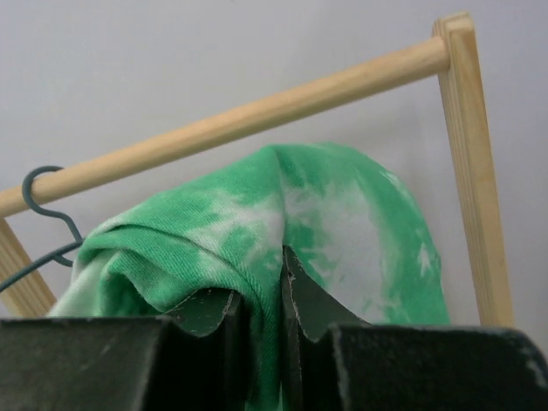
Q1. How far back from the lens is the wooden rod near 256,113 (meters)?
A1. 0.29m

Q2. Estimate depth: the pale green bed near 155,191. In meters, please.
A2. I don't see any pale green bed in this image.

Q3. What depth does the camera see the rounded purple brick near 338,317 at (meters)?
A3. I can't tell, because I don't see any rounded purple brick.

